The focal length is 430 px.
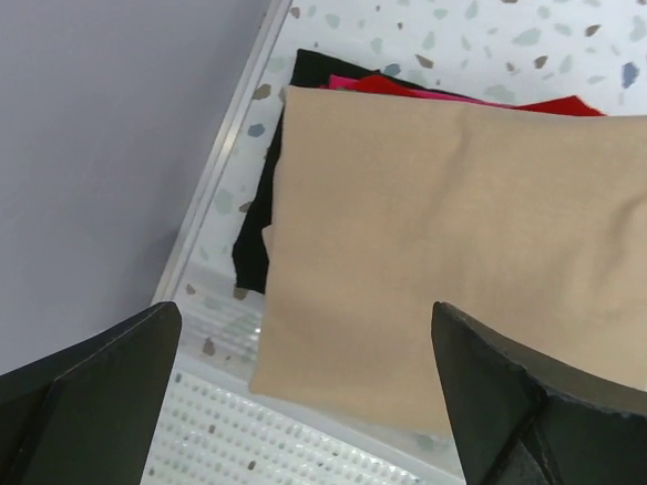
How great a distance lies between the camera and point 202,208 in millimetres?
406

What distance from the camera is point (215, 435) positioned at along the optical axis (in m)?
0.410

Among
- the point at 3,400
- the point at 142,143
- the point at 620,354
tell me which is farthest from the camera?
the point at 142,143

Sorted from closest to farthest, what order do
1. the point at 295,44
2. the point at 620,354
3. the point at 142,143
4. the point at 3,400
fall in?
the point at 3,400, the point at 620,354, the point at 142,143, the point at 295,44

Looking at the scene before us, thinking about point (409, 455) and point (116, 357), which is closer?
point (116, 357)

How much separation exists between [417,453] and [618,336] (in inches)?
8.42

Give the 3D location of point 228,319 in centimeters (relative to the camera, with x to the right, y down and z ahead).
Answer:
(-8.8, 7.1, 40.2)

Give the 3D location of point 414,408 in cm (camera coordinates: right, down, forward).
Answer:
(5.7, 10.3, 26.7)

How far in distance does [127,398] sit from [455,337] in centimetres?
8.9

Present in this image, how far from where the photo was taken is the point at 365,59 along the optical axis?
1.246ft

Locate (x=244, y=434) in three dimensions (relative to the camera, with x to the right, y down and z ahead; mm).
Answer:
(-75, 181, 407)

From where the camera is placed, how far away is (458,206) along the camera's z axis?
0.874 feet

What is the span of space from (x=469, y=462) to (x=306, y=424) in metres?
0.315

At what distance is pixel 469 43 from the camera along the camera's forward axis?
1.214ft

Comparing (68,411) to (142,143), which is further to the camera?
(142,143)

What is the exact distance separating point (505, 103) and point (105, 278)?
36.4 cm

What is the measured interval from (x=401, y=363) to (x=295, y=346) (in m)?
0.068

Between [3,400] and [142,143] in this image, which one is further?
[142,143]

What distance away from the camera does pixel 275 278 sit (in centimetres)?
28.2

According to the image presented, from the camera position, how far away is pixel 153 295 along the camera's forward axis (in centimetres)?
42.5

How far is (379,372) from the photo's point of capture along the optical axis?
0.272 m

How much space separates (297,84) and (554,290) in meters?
0.263

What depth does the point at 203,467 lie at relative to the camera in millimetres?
413
